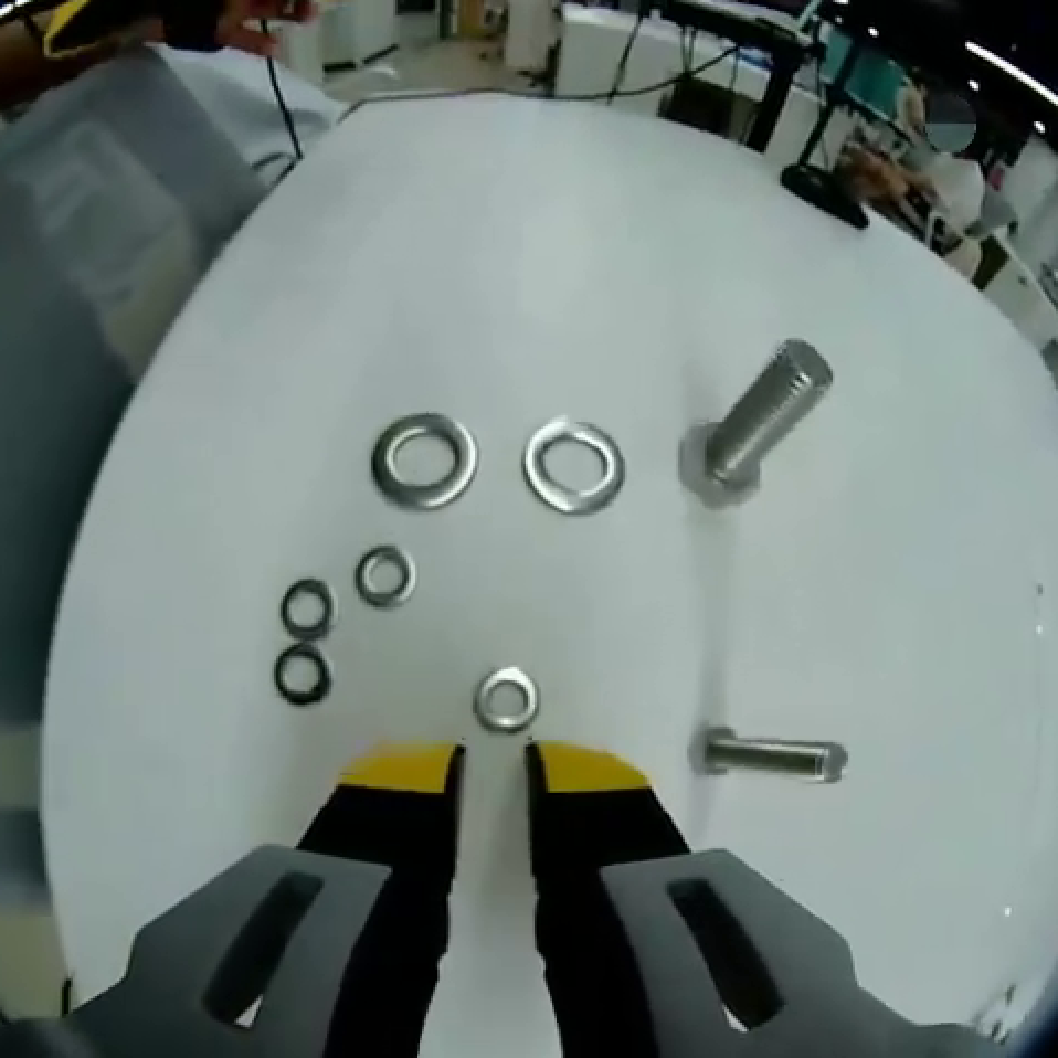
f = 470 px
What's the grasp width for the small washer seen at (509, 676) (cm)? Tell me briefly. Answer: Looks like 1.9 centimetres.
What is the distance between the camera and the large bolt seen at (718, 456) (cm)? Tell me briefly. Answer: I'd estimate 14.2 centimetres.
